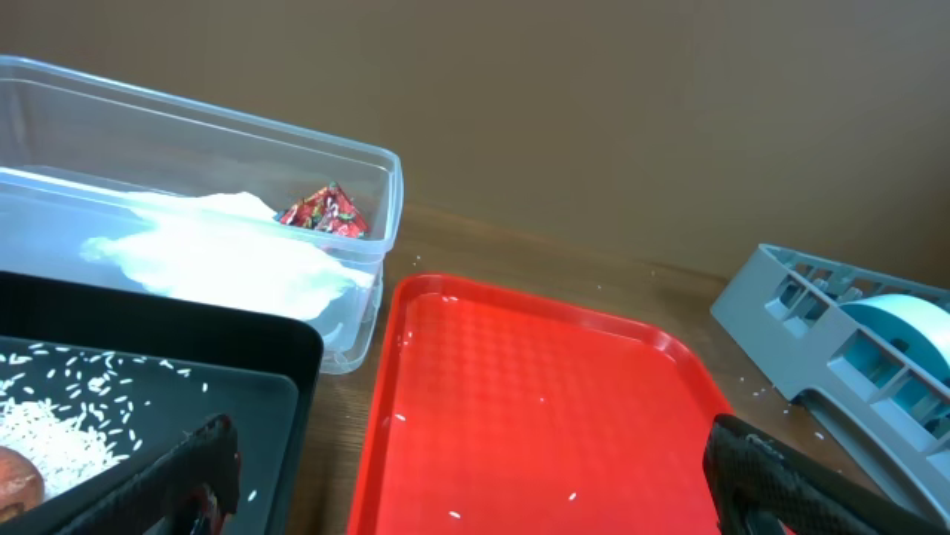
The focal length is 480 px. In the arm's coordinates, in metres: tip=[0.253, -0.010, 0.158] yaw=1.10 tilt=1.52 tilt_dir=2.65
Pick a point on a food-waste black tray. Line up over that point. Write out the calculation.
Food-waste black tray: at (248, 354)
Going straight down, the gripper lands: below the image
Gap right in the image ≈ -0.101 m
Gap up in the image ≈ 0.172 m
Image right, in the arm's axes = (cos(yaw), sin(yaw)) = (cos(1.10), sin(1.10)) = (0.454, 0.891)
Image up, in the arm's axes = (-sin(yaw), cos(yaw)) = (-0.891, 0.454)
Move = gap right × image right + gap up × image up = -0.101 × (0.454, 0.891) + 0.172 × (-0.891, 0.454) = (-0.199, -0.012) m
Goal = tip + move = (0.253, -0.010) + (-0.199, -0.012) = (0.054, -0.022) m
Distance to move = √((-0.199)² + (-0.012)²) = 0.199 m
Lined up already (within 0.02 m)? 0.199 ≥ 0.02, so no
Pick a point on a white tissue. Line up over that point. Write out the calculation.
White tissue: at (210, 262)
Going straight down, the gripper lands: below the image
Gap right in the image ≈ -0.134 m
Gap up in the image ≈ 0.186 m
Image right, in the arm's axes = (cos(yaw), sin(yaw)) = (cos(1.10), sin(1.10)) = (0.454, 0.891)
Image up, in the arm's axes = (-sin(yaw), cos(yaw)) = (-0.891, 0.454)
Move = gap right × image right + gap up × image up = -0.134 × (0.454, 0.891) + 0.186 × (-0.891, 0.454) = (-0.227, -0.035) m
Goal = tip + move = (0.253, -0.010) + (-0.227, -0.035) = (0.026, -0.045) m
Distance to move = √((-0.227)² + (-0.035)²) = 0.230 m
Lined up already (within 0.02 m)? 0.230 ≥ 0.02, so no
